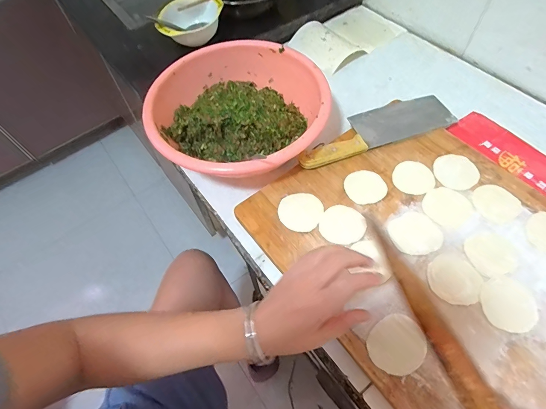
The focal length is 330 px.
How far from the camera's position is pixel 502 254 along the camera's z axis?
43.3 centimetres

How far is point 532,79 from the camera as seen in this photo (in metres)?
0.61

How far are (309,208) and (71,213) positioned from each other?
1377mm

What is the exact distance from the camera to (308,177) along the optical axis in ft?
1.70

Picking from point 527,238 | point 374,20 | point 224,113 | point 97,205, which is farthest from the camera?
point 97,205

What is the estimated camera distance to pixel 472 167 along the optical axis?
50.2cm

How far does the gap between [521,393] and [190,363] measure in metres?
0.36

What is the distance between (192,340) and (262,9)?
678 millimetres

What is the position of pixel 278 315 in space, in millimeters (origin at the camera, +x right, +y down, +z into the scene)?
(5, 108, 316)

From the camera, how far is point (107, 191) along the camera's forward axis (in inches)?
57.40

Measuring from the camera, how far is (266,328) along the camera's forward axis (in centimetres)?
32.0

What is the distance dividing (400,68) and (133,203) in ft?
3.96

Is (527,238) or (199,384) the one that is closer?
(527,238)

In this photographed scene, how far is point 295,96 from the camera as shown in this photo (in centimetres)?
60.3

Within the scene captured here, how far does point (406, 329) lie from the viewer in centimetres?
38.7

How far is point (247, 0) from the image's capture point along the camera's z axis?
657 millimetres

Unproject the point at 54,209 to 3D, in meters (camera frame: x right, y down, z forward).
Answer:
(-0.986, 0.022, 1.474)

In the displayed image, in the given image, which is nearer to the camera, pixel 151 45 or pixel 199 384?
pixel 199 384

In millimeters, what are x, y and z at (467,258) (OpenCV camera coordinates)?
(258, 72, 432)

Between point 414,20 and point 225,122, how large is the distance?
0.52 m

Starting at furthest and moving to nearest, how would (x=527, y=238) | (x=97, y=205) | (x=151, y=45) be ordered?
(x=97, y=205), (x=151, y=45), (x=527, y=238)

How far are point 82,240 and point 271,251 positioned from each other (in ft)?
4.23

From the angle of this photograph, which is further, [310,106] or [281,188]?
[310,106]
